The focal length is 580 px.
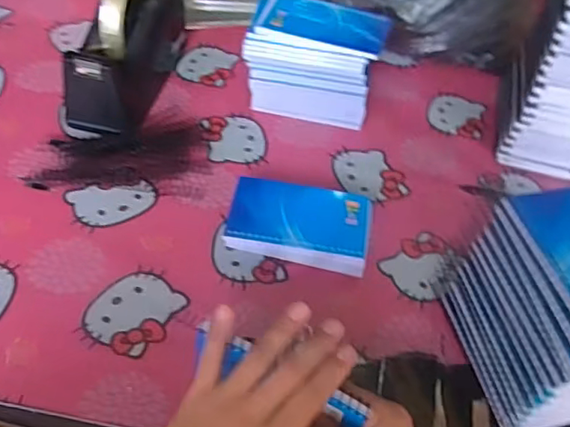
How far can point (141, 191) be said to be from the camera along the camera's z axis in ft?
1.972

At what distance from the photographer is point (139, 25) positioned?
2.160 ft

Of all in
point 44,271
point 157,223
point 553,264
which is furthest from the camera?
point 157,223

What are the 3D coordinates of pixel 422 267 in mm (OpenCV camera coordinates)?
(135, 53, 564)

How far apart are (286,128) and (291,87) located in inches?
1.88

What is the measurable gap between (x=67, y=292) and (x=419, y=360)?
32.0cm

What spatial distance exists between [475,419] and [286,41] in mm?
425

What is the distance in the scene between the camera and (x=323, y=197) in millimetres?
582

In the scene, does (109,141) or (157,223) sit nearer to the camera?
(157,223)

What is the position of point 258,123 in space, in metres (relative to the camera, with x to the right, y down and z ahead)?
(-0.032, -0.107, 0.690)

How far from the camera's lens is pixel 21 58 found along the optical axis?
29.27 inches

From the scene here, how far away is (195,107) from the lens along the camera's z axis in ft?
2.284

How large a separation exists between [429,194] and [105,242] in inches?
13.58

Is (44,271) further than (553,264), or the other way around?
(44,271)

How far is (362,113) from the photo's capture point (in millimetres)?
681

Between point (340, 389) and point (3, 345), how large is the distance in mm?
287

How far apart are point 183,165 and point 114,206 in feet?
0.288

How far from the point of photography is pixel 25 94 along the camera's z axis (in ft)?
2.277

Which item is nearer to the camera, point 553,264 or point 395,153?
point 553,264

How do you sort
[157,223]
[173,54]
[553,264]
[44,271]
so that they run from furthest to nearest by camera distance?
[173,54]
[157,223]
[44,271]
[553,264]

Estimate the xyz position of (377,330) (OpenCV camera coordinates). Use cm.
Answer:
(8.3, 10.4, 51.0)

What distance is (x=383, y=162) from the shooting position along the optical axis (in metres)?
0.663

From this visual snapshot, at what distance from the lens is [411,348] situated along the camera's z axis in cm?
49.9
